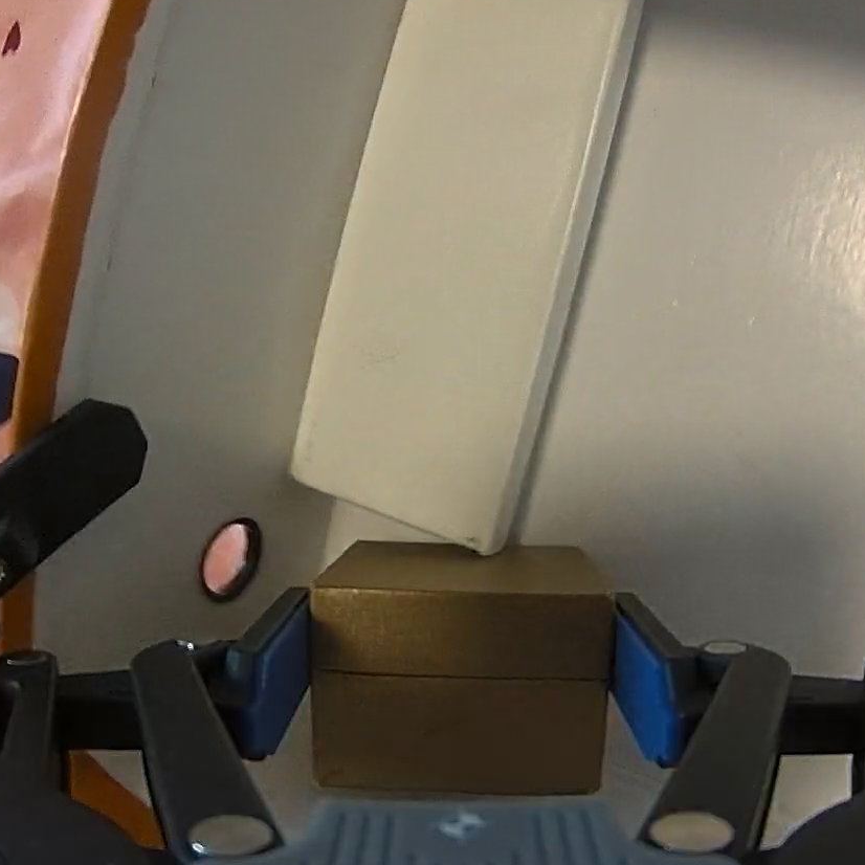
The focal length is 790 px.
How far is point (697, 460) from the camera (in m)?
0.18
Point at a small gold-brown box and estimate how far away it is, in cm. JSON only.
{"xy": [462, 669], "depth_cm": 11.8}
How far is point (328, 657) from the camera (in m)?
0.12
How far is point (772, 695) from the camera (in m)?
0.08
